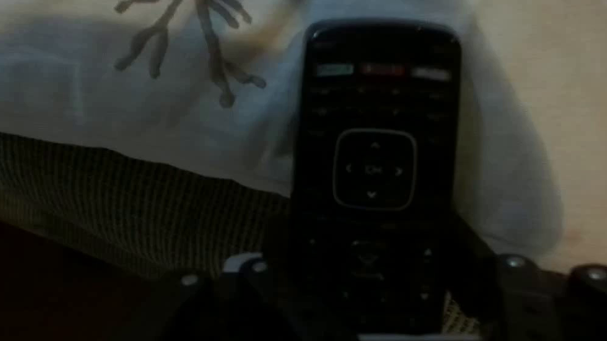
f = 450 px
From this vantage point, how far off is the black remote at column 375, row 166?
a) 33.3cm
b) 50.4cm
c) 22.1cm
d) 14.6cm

d) 14.6cm

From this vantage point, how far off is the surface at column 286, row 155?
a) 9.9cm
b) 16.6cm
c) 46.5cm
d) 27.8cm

b) 16.6cm

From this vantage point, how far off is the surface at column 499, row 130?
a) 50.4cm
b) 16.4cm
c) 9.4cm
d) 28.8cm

b) 16.4cm

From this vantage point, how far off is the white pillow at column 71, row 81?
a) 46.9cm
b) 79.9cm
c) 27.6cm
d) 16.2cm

d) 16.2cm

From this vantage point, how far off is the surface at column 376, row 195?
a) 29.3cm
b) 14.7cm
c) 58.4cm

b) 14.7cm

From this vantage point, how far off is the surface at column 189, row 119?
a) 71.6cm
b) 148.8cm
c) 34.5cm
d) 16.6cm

d) 16.6cm

